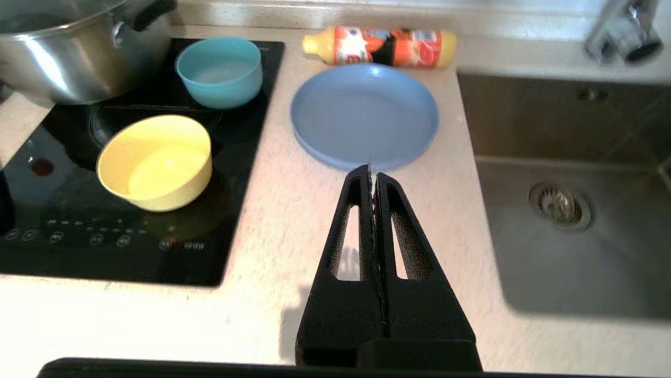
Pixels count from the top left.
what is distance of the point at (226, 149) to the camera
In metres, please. 0.451 m.
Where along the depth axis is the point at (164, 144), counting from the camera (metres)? 0.436 m.
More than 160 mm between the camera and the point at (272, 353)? Yes.
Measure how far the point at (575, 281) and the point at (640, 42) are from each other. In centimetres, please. 39.5 cm.
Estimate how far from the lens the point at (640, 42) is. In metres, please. 0.529 m.
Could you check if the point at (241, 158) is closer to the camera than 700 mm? Yes.
